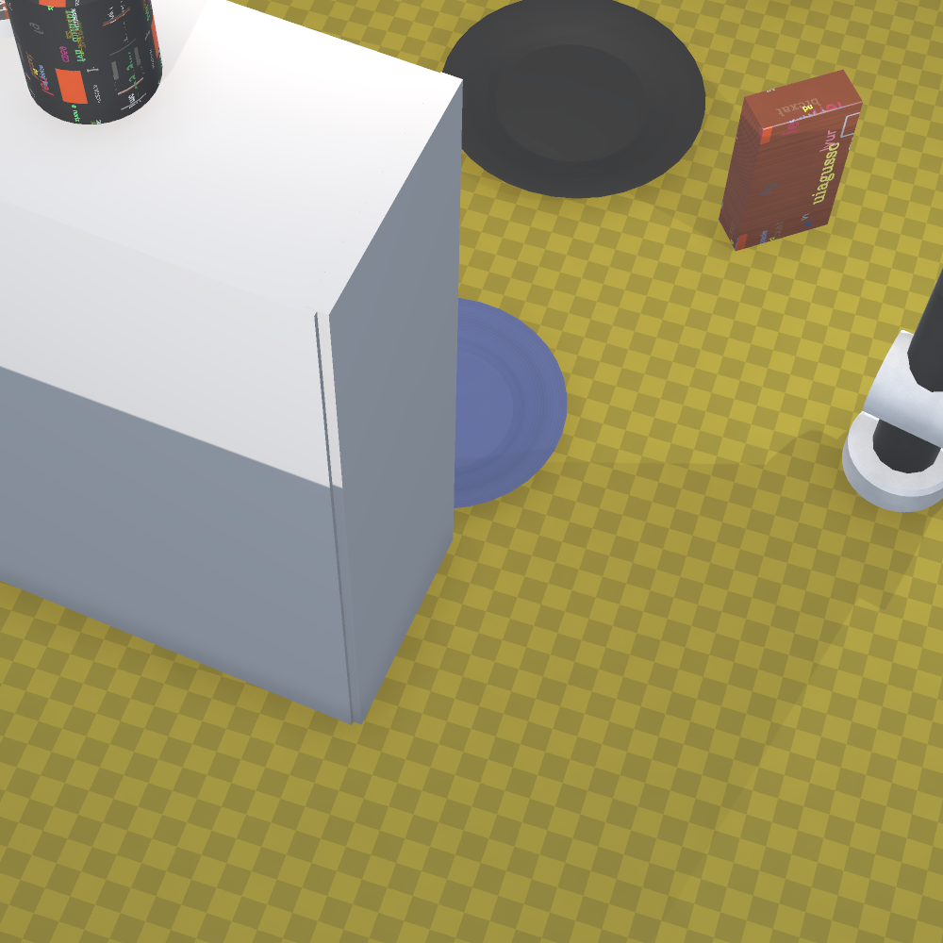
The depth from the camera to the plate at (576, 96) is 1.86 m.
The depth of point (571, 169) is 1.81 m.
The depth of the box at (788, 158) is 1.68 m.
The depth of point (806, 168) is 1.70 m.
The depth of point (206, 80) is 1.12 m.
